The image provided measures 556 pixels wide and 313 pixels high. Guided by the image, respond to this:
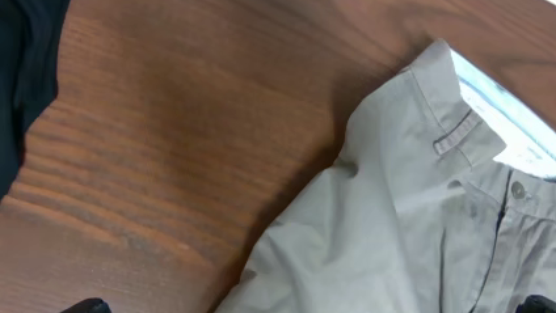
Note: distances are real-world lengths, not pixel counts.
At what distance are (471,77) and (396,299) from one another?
0.663ft

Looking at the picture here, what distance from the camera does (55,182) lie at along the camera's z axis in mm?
288

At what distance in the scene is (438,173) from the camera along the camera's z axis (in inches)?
12.84

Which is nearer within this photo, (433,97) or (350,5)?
(433,97)

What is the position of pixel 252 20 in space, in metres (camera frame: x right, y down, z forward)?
(-0.020, -0.109, 0.348)

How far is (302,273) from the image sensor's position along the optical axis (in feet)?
0.95

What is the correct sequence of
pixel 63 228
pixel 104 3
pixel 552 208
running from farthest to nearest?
pixel 552 208 > pixel 104 3 > pixel 63 228

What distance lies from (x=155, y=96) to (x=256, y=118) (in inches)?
2.92

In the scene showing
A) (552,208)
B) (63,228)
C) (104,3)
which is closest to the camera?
(63,228)

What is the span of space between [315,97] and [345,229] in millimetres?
115

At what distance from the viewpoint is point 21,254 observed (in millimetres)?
275

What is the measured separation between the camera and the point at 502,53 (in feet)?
1.34

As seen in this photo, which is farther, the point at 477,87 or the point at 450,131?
the point at 477,87

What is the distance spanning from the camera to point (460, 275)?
0.33 meters

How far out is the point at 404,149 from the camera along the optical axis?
1.066 feet

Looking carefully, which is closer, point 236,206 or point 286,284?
point 286,284

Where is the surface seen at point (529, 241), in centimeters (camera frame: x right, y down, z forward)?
(21.9, 7.4, 34.9)

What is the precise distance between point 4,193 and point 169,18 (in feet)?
0.54

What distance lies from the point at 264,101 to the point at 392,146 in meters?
0.10

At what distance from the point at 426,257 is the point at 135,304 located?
0.706 feet

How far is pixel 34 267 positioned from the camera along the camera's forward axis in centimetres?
27.5

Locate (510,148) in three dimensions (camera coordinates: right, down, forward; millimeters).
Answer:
(214, -7, 373)

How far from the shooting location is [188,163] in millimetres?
311
